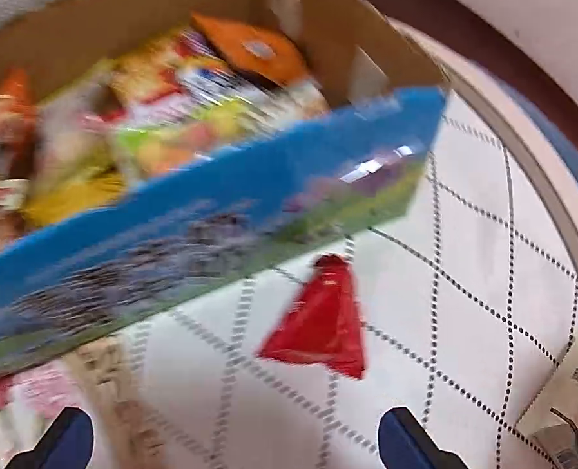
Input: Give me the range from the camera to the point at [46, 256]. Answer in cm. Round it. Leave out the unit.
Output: 13
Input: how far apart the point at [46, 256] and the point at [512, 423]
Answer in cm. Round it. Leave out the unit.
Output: 25
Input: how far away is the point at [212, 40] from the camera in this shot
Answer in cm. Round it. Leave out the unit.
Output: 27
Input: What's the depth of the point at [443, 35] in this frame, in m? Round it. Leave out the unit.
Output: 1.38
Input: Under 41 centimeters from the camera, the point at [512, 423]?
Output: Yes
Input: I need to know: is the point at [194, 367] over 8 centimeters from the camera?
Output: Yes
